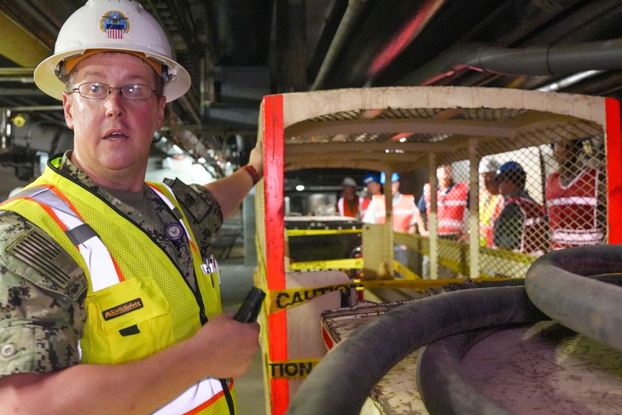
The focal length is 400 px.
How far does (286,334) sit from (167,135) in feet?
19.4

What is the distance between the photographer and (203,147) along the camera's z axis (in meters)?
9.50

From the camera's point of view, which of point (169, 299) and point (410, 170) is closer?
point (169, 299)

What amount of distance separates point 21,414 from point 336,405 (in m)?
0.74

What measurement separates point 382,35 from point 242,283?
25.0 feet

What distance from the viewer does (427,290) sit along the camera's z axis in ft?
5.64

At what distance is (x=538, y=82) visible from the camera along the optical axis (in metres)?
4.69

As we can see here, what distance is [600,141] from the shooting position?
111 inches

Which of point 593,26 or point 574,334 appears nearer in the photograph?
point 574,334

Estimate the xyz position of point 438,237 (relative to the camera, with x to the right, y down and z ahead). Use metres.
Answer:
(1.58, 0.37, 5.04)

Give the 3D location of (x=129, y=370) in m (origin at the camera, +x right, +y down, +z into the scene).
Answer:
(-0.46, 0.41, 1.00)

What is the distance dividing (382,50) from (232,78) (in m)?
2.24

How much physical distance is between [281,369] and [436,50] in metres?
3.92

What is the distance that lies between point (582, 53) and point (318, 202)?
1516cm

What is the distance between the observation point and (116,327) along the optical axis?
3.77 ft

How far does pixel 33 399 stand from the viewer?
2.96 ft

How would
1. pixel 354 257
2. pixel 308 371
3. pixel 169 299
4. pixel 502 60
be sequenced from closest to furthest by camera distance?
pixel 169 299
pixel 308 371
pixel 502 60
pixel 354 257

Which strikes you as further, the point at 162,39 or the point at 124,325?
the point at 162,39

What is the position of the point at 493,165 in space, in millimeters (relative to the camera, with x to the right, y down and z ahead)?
(2662, -611, 5941)

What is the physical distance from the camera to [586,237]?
3.21 m

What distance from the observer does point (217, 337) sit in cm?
116

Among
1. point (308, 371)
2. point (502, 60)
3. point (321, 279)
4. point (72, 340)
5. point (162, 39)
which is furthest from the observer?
point (502, 60)

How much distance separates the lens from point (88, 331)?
3.72 ft
